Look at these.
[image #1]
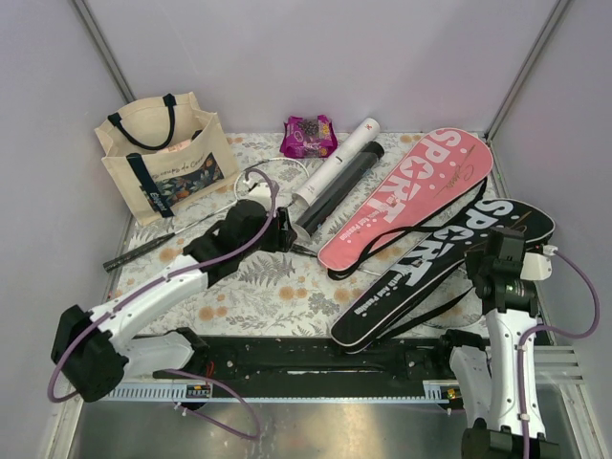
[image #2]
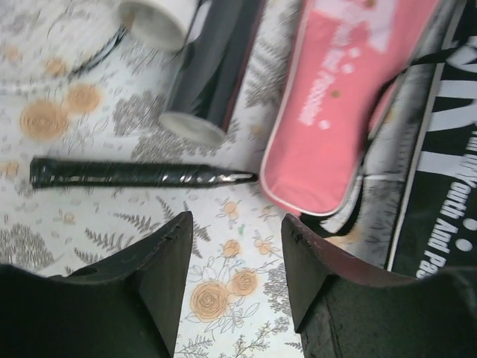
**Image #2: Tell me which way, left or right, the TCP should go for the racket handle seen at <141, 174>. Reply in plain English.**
Relative to my fingers, the racket handle seen at <141, 174> is on my left.

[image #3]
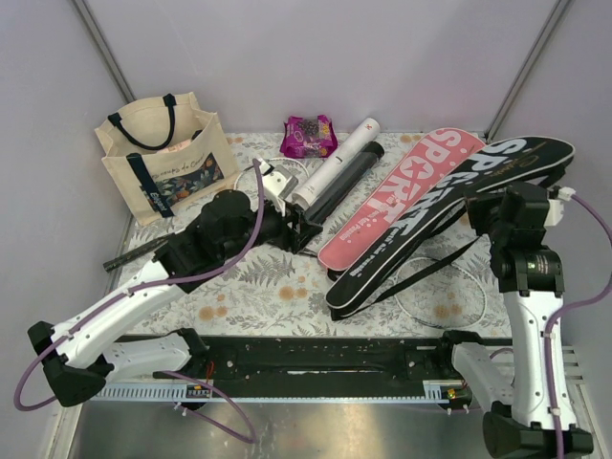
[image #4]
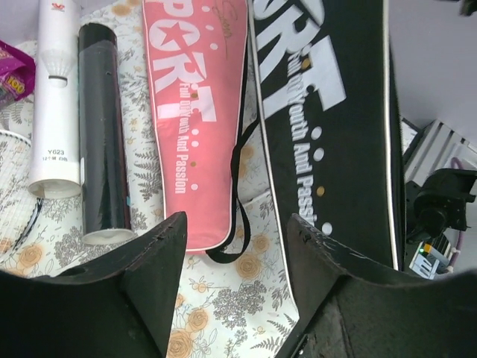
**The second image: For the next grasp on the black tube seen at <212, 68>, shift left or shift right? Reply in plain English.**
Relative to the end effector, the black tube seen at <212, 68> falls on the left.

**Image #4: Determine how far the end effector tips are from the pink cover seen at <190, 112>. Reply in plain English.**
Measured from the fingertips, the pink cover seen at <190, 112> is 39.8 centimetres away.

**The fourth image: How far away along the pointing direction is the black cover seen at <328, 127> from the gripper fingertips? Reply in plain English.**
Only counting the approach direction, the black cover seen at <328, 127> is forward of the fingertip plane by 15.6 centimetres.

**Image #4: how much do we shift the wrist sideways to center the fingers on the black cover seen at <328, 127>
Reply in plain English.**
The lateral offset of the black cover seen at <328, 127> from the gripper fingertips is 9.2 centimetres right.

